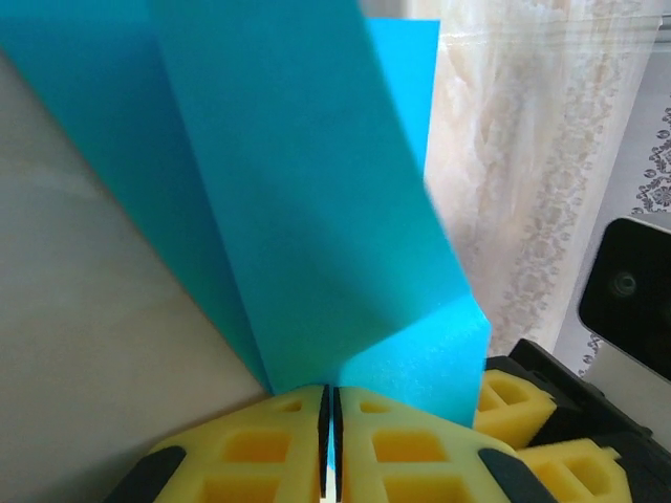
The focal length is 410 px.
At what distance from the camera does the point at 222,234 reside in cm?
6.6

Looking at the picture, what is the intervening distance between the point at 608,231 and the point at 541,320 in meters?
0.301

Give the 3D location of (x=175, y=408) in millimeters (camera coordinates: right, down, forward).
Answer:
(-26, 26, 69)

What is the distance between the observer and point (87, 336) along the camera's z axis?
0.177 feet

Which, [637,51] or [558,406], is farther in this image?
[637,51]

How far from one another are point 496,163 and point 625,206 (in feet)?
1.971

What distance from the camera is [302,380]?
0.286 ft

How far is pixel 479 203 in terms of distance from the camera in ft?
0.536

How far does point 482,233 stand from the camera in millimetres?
176

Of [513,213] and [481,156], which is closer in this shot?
[481,156]

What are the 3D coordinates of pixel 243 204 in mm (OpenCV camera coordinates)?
(-13, -8, 64)

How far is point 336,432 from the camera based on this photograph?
0.084 meters

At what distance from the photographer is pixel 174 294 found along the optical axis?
0.063m

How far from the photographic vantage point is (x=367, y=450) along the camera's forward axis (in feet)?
0.212

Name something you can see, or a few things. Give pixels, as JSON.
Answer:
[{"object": "folded sheet", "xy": [316, 210]}]

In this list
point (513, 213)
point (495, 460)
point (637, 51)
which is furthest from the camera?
point (637, 51)
